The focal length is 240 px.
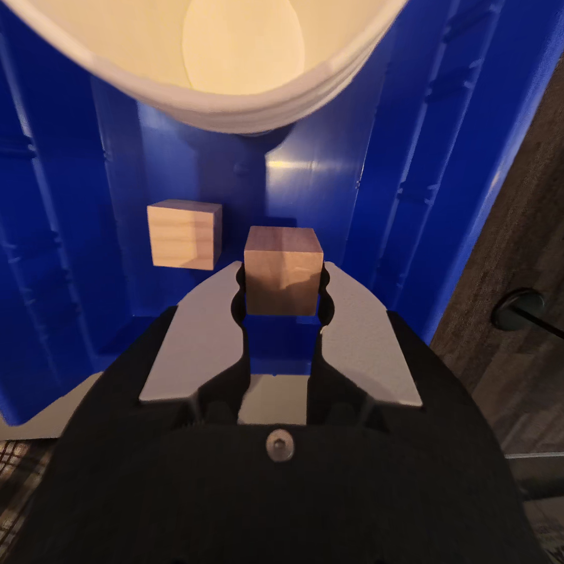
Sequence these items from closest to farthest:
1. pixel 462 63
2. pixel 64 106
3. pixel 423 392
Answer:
pixel 423 392
pixel 462 63
pixel 64 106

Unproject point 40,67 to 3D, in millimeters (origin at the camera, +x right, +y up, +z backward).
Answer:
(-118, 104, -115)

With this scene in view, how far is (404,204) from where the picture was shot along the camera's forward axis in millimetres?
135

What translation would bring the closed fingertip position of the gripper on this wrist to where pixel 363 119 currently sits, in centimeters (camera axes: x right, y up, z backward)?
(5.6, 10.3, -2.0)

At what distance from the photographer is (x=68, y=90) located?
13.0 cm

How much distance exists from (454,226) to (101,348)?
23.7 centimetres

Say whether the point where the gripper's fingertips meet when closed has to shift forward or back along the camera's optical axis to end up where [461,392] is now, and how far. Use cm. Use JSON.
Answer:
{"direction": "back", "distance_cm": 8.0}

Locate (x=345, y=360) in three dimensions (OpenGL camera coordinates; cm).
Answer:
(1.9, -2.4, -7.2)

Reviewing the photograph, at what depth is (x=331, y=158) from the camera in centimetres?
17.3

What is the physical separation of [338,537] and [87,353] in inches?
7.67

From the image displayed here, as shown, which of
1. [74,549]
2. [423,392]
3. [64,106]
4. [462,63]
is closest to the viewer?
[74,549]

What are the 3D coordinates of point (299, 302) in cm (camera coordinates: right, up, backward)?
(0.9, -1.1, -12.8)

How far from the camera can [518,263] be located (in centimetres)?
108.3

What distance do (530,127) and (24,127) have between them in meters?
1.338

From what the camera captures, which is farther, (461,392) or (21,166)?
(21,166)

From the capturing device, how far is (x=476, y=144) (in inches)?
3.80

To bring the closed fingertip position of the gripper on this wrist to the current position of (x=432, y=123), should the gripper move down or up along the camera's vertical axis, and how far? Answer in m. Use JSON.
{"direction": "up", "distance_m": 0.069}

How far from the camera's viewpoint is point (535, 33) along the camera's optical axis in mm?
78

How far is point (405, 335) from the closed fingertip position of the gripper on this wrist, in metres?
0.080

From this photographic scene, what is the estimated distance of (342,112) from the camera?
161 millimetres

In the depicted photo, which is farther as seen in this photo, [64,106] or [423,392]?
[64,106]

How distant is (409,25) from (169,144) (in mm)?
160

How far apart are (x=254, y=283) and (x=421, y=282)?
0.086 meters

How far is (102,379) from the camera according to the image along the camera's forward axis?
65 mm

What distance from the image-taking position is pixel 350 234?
0.195 metres

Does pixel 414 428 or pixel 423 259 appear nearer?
pixel 414 428

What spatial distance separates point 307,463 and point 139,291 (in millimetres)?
207
